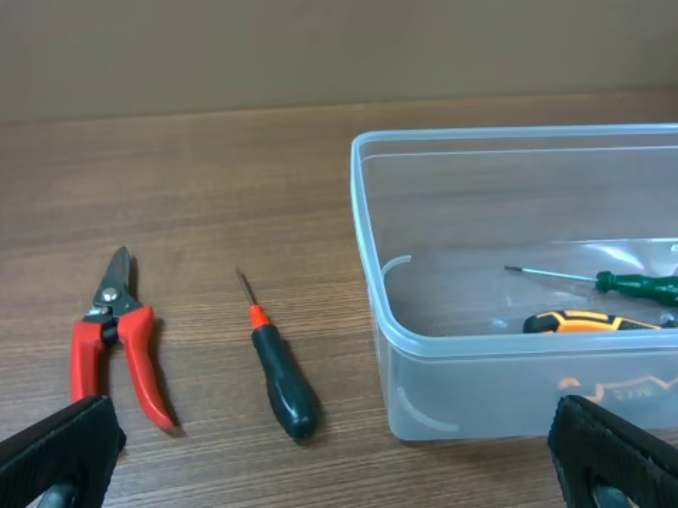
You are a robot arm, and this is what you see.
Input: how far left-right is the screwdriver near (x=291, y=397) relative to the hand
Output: 2.5 cm left.
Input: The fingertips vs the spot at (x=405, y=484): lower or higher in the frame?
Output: Higher.
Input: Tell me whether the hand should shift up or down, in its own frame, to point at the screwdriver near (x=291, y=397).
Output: Down.
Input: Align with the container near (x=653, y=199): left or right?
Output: Right.
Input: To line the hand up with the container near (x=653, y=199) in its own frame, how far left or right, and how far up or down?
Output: 24.4 cm right; 4.4 cm down.
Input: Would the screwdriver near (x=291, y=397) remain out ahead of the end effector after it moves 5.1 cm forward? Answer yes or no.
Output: Yes.
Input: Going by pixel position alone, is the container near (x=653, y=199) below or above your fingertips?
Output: Above.
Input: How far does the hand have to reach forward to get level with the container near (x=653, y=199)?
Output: 26.5 cm.
